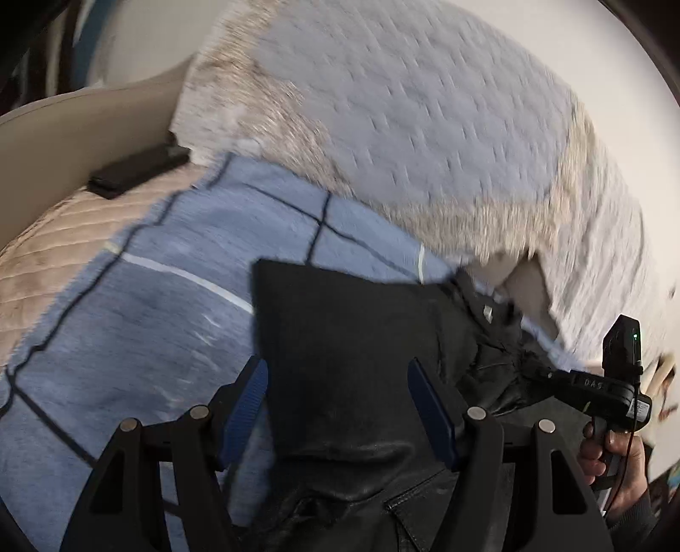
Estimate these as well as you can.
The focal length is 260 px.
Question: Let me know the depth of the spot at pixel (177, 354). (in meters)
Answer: 0.145 meters.

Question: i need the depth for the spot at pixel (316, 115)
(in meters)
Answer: 0.327 meters.

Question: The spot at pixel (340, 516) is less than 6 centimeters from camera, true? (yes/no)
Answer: No.

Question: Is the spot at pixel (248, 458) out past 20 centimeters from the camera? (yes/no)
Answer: No.

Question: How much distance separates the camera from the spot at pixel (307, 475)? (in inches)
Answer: 4.9 inches.

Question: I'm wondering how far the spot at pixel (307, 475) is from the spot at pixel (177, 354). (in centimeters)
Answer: 11.1 centimeters.

